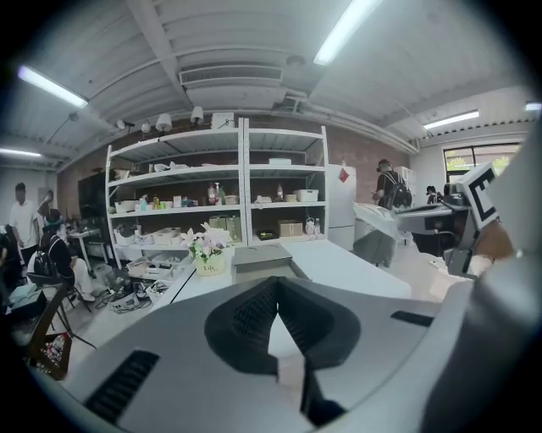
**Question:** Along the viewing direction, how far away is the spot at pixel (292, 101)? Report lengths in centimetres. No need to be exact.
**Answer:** The camera is 165 cm from the spot at pixel (292, 101).

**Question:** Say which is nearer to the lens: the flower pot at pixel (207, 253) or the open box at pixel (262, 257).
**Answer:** The flower pot is nearer the lens.

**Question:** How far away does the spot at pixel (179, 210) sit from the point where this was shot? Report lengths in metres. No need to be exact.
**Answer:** Looks like 1.20 m.

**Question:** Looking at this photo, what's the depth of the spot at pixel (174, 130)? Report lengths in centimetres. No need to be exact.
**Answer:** Around 160 cm.

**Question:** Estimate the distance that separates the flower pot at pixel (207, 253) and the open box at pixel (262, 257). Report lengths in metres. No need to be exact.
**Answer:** Roughly 0.22 m in a straight line.

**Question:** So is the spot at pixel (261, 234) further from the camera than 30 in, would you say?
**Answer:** Yep.

